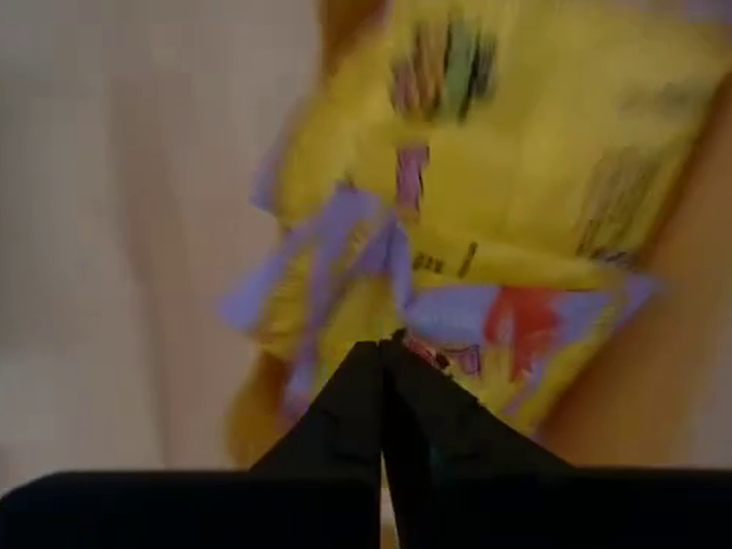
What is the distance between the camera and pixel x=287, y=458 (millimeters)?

60 mm

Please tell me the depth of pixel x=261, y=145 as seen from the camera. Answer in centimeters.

16.0 cm

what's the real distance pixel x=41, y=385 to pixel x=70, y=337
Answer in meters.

0.023 m

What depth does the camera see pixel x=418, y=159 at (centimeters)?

10.2 cm

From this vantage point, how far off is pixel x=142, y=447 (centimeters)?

17.4 cm

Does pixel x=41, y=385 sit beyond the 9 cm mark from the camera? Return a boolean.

True

